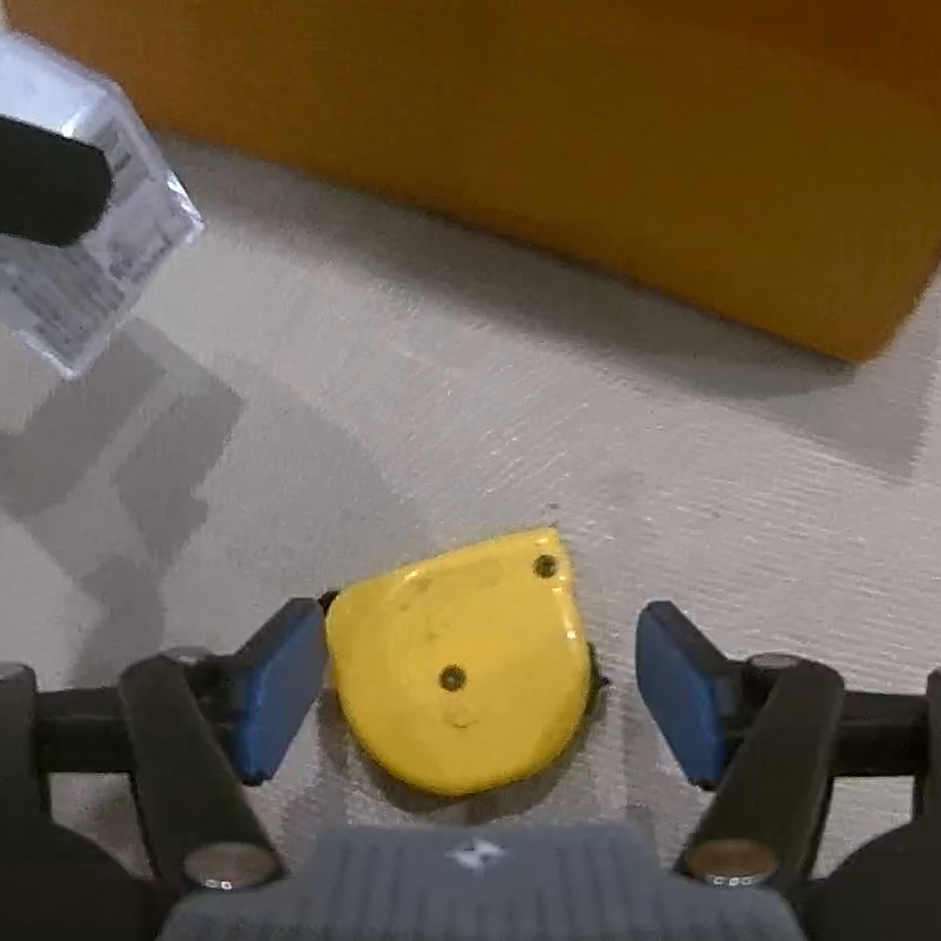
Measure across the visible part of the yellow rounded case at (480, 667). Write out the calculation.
Physical span ≈ 4.6 cm
Edge pixels: (340, 711), (586, 635)
Apparent span = sqrt((586 - 340)^2 + (711 - 635)^2) = 257 px
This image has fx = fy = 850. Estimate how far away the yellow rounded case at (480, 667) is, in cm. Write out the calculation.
Depth = focal length * physical span / apparent span = 850 * 4.6 / 257 = 15.2 cm
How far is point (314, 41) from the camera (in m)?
0.20
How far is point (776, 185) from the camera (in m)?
0.18
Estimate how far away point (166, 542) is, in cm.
20.0
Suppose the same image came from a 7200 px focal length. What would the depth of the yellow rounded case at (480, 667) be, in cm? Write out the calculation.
Depth = focal length * physical span / apparent span = 7200 * 4.6 / 257 = 128.9 cm
